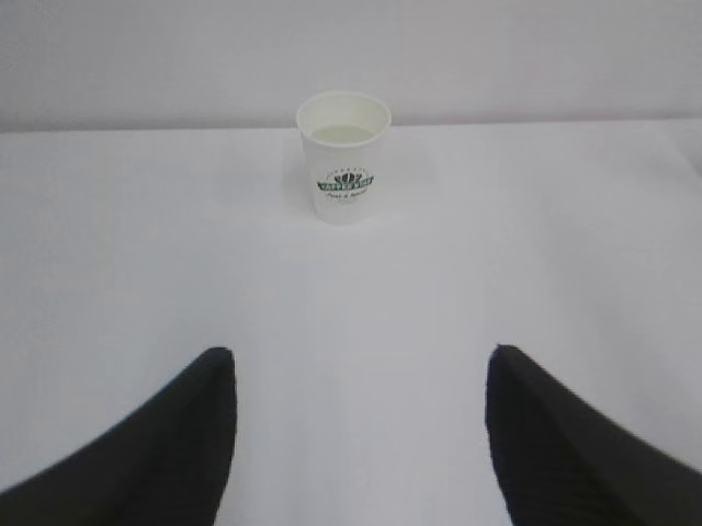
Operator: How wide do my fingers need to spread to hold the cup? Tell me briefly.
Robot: I'd say 7.0 centimeters.
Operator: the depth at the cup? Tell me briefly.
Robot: Estimated at 53.8 centimeters.
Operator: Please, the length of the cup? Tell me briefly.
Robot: Best guess, 13.0 centimeters.
